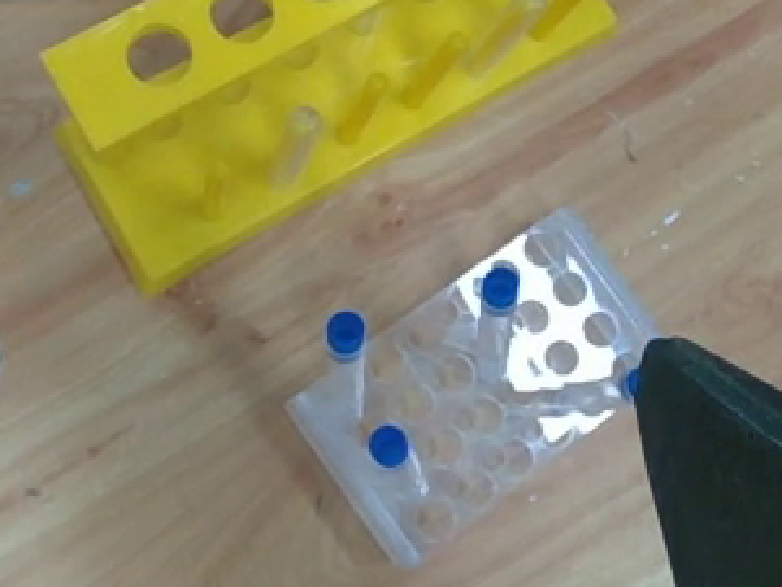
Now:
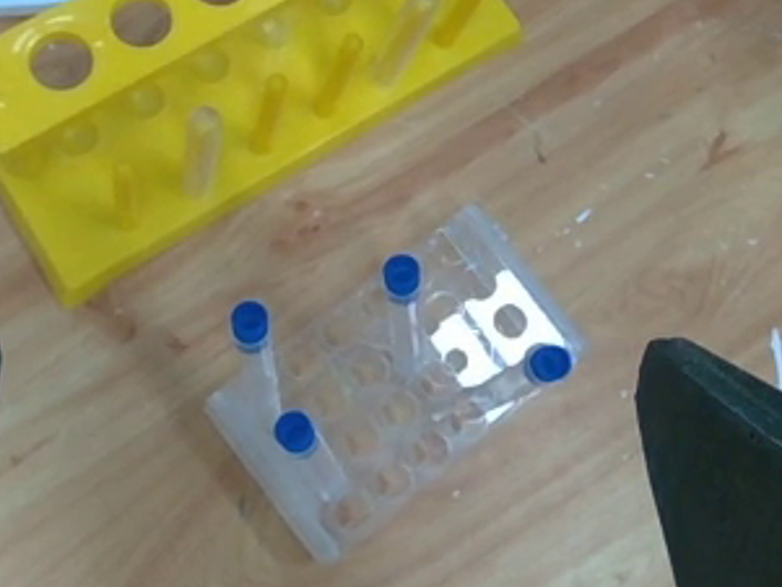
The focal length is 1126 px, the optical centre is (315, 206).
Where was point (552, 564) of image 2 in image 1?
[626, 573]
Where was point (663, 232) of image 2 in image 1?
[752, 237]
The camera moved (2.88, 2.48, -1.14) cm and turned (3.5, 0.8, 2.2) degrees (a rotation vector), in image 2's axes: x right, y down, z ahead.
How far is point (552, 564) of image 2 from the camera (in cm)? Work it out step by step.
Same point in image 1: (626, 573)
Lens distortion: small
With the camera's turn undone = (626, 573) rotated by (-3.5, -0.8, -2.2) degrees = (631, 637)
Shift in x = 631 − 552 = 79 px
Pixels from centre = 631 − 315 = 316 px
Depth = (focal length × move right − pixels from centre × move ahead) / shift = (1126 × 2.88 − 316 × (-1.14)) / 79 = (3242.88 − (-360.24)) / 79 = 3603.12 / 79 = 45.6 cm
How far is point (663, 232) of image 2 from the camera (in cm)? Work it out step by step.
Same point in image 1: (752, 237)
Lens distortion: small
With the camera's turn undone = (752, 237) rotated by (-3.5, -0.8, -2.2) degrees = (738, 289)
Shift in x = 738 − 663 = 75 px
Pixels from centre = 738 − 315 = 423 px
Depth = (focal length × move right − pixels from centre × move ahead) / shift = (1126 × 2.88 − 423 × (-1.14)) / 75 = (3242.88 − (-482.22)) / 75 = 3725.1 / 75 = 49.7 cm
